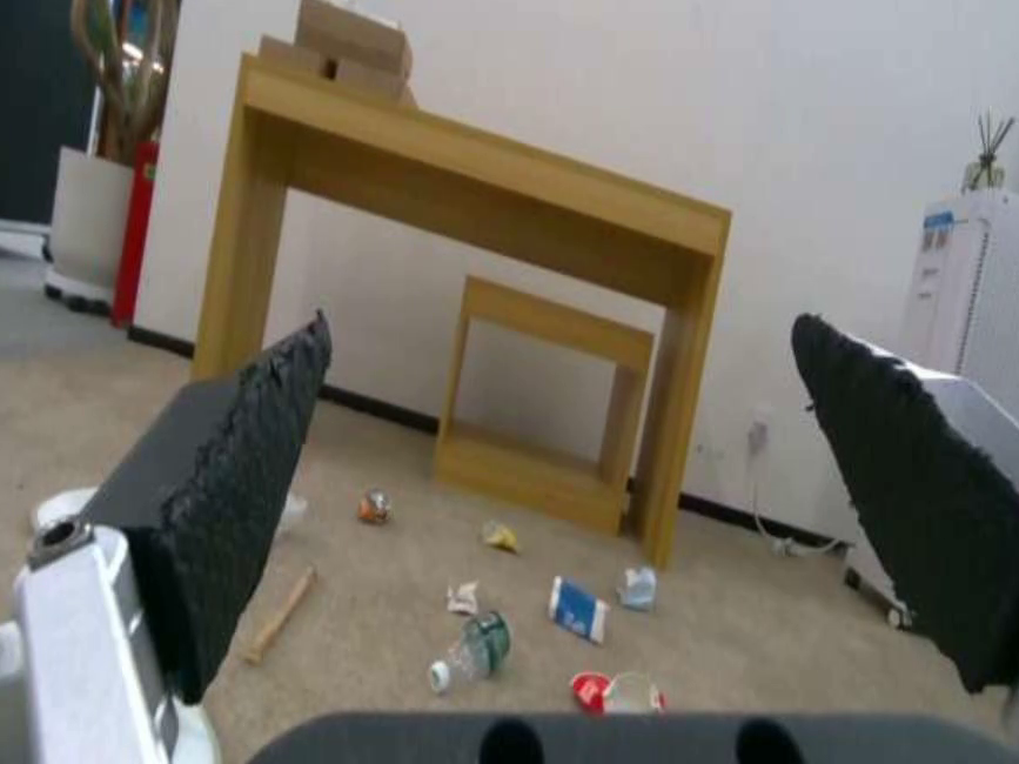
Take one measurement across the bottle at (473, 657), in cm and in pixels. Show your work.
Actual size ≈ 7.8 cm
Edge pixels: (456, 643), (492, 673)
Size in pixels = sqrt((492 - 456)^2 + (673 - 643)^2) = 47 px
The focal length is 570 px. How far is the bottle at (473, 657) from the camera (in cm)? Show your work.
Depth = focal length * actual size / size in pixels = 570 * 7.8 / 47 = 94.6 cm
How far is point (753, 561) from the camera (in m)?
1.919
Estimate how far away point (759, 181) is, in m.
2.213
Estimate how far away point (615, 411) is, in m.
1.981
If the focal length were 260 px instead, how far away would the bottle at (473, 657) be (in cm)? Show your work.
Depth = focal length * actual size / size in pixels = 260 * 7.8 / 47 = 43.1 cm
